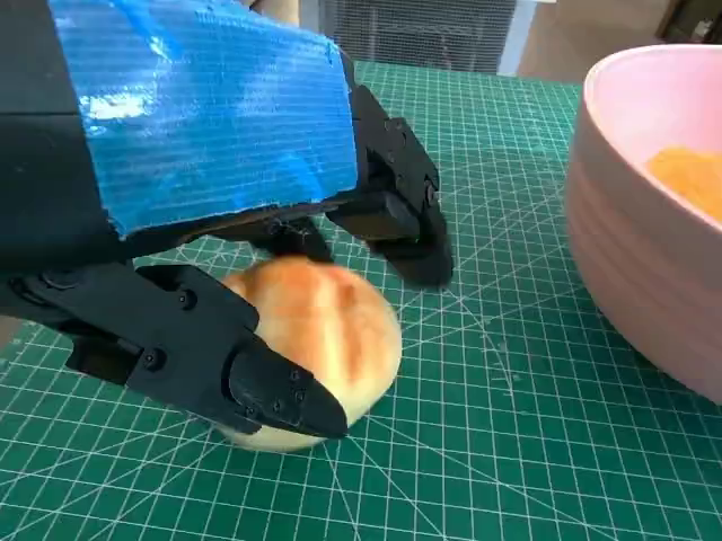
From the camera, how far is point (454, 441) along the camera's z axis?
0.543 ft

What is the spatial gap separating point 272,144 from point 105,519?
139 millimetres

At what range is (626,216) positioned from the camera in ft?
0.454

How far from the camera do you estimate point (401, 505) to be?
5.86 inches

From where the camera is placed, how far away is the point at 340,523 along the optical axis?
0.144 metres

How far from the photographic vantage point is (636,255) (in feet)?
0.461

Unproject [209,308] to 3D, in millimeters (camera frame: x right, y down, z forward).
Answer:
(-29, 7, 87)

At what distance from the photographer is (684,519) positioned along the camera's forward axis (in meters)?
0.151

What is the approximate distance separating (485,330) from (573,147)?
86 mm

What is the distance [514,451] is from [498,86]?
33.8 centimetres

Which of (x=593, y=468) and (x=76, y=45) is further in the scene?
(x=593, y=468)

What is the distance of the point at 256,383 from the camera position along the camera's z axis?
0.093 m

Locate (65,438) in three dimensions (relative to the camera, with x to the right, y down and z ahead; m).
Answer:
(-0.105, 0.060, 0.157)

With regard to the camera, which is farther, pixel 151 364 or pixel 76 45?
pixel 151 364

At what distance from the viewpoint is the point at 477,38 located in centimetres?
110.9

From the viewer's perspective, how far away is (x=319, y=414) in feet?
0.360

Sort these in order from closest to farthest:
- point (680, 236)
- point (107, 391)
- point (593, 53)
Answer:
point (680, 236) < point (107, 391) < point (593, 53)

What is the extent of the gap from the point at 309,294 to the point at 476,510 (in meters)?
0.093

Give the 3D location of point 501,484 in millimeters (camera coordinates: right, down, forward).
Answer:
(50, 75, 156)

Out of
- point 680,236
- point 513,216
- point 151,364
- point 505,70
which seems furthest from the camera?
point 505,70

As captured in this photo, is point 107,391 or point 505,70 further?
point 505,70

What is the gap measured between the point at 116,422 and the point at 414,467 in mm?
111

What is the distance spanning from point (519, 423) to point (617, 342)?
0.070m
